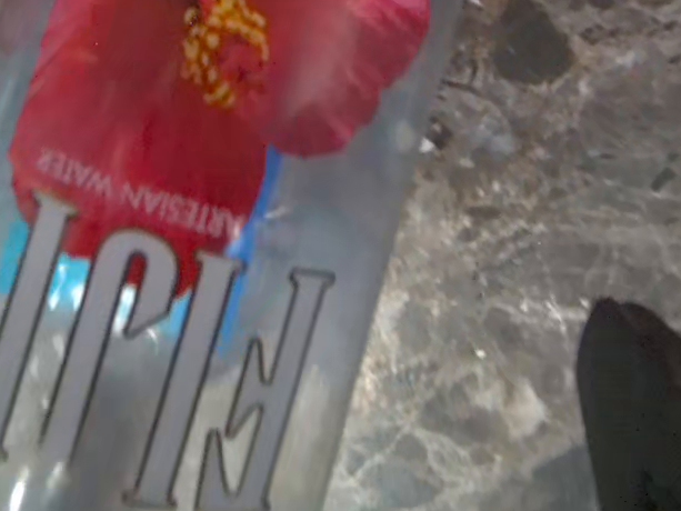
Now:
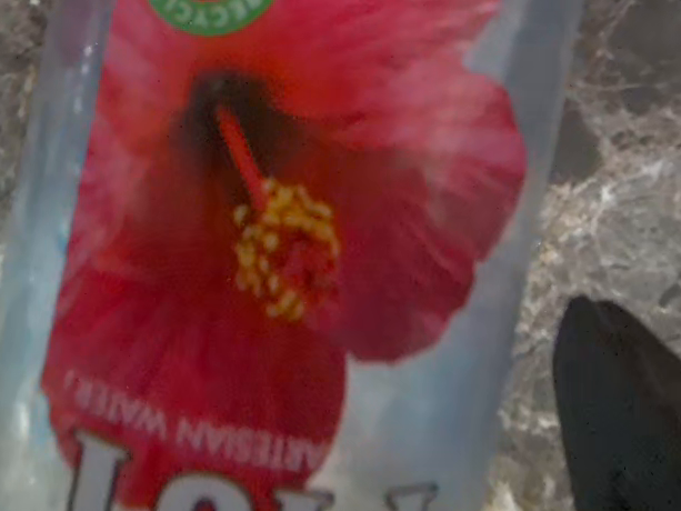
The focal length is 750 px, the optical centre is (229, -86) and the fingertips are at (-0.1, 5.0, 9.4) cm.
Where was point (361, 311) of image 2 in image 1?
[283, 109]
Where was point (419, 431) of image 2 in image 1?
[325, 227]
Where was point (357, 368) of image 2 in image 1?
[275, 157]
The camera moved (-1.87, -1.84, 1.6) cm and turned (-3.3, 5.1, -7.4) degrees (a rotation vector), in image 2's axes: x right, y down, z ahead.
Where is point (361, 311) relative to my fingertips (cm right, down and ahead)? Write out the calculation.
In image 1: (283, 109)
Lens distortion: small
With the camera's turn undone = (283, 109) rotated by (3.3, -5.1, 7.4) degrees = (194, 64)
Disparity in y = 64 − 311 = -247 px
Pixels from centre = 64 − (-86) = 150 px
Depth = (focal length × move down − pixels from centre × move ahead) ÷ disparity = (750 × (-1.84) − 150 × 1.6) ÷ (-247) = (-1380 − 240) ÷ (-247) = -1620 ÷ (-247) = 6.6 cm
Right of the camera ≈ 1.2 cm
Down from the camera ≈ 3.2 cm
From the fingertips = (right, down, depth) − fingertips = (1.2, 3.2, 6.6) − (-0.1, 5.0, 9.4) = (1.3, -1.8, -2.8) cm
Would closing now pinch that exact spot? no
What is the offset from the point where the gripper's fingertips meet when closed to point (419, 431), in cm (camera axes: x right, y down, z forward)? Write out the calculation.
In image 1: (325, 227)
Lens distortion: small
With the camera's turn undone = (325, 227) rotated by (3.3, -5.1, 7.4) degrees = (219, 181)
Disparity in y = 181 − 431 = -250 px
Pixels from centre = 181 − (-86) = 267 px
Depth = (focal length × move down − pixels from centre × move ahead) ÷ disparity = (750 × (-1.84) − 267 × 1.6) ÷ (-250) = (-1380 − 427.2) ÷ (-250) = -1807.2 ÷ (-250) = 7.2 cm
Right of the camera ≈ 1.8 cm
Down from the camera ≈ 4.7 cm
From the fingertips = (right, down, depth) − fingertips = (1.8, 4.7, 7.2) − (-0.1, 5.0, 9.4) = (1.9, -0.3, -2.2) cm
Would closing now pinch that exact spot? maybe
